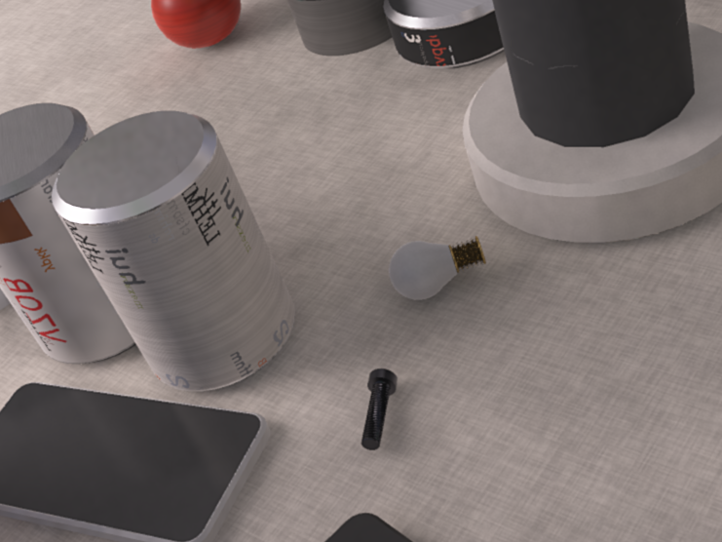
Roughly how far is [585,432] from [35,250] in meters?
0.252

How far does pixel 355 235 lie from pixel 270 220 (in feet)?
0.182

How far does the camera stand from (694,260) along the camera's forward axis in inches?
19.06

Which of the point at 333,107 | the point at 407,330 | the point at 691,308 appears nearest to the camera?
the point at 691,308

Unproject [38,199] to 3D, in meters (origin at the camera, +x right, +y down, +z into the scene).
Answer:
(-0.140, -0.031, 0.486)

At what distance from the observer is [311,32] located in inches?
27.71

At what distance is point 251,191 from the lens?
0.622 metres

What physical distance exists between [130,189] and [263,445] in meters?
0.121

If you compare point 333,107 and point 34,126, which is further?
point 333,107

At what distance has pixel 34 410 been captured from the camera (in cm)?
52.5

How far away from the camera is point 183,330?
0.482 m

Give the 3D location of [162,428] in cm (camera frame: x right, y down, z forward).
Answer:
(-8.7, 6.9, 49.1)

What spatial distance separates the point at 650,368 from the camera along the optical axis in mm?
447

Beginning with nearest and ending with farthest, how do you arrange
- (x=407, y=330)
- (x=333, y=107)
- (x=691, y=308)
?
(x=691, y=308) < (x=407, y=330) < (x=333, y=107)

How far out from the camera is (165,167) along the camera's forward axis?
453 millimetres

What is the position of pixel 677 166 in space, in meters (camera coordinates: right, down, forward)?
(0.136, -0.045, 0.481)

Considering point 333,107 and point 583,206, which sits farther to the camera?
point 333,107

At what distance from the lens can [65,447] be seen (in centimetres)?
50.0

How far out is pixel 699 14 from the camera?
24.55 inches

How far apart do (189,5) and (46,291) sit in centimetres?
28.2

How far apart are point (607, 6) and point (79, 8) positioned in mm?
541

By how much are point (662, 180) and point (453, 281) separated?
0.104 m
